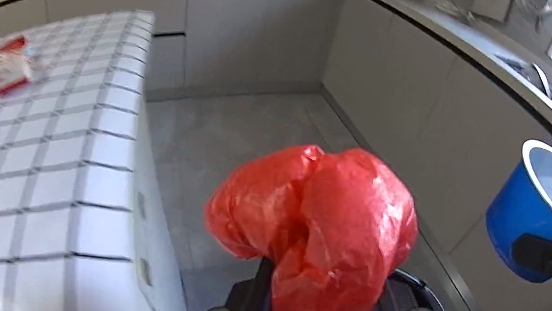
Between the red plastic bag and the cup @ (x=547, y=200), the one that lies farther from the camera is the cup.
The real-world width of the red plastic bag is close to 0.052 m.
